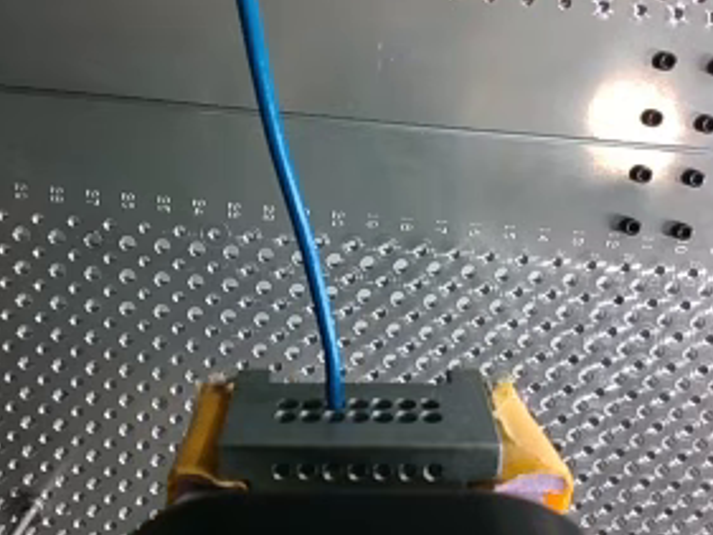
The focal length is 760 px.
Query: At what distance from the camera does the spot at (668,112) appear? Roughly is fine.
Result: The distance from the camera to the spot at (668,112) is 428 millimeters.
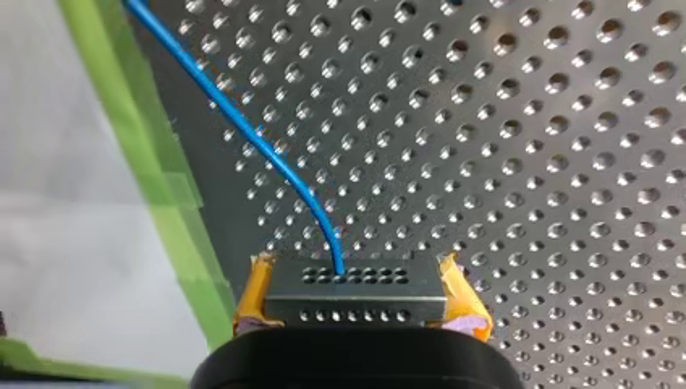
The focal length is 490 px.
Query: At what distance from the camera does the perforated table at pixel (526,162) appear? Roughly is fine.
Result: The distance from the camera to the perforated table at pixel (526,162) is 239 millimeters.
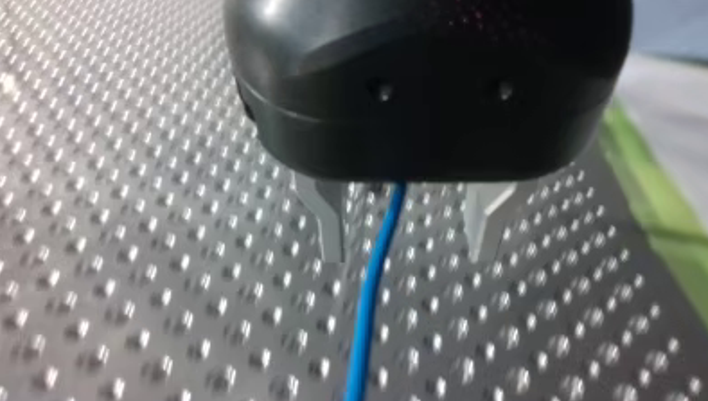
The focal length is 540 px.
Query: At what distance from the camera does the spot at (119,351) appear? Roughly is fine.
Result: The distance from the camera to the spot at (119,351) is 175 millimeters.
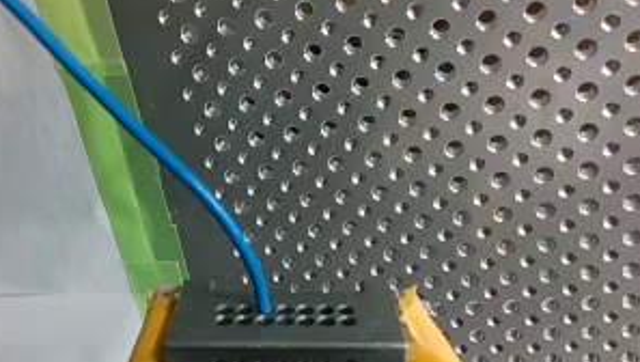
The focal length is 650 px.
Query: At what distance from the camera does the perforated table at pixel (513,143) appear? Roughly is fine.
Result: The distance from the camera to the perforated table at pixel (513,143) is 327 millimeters.
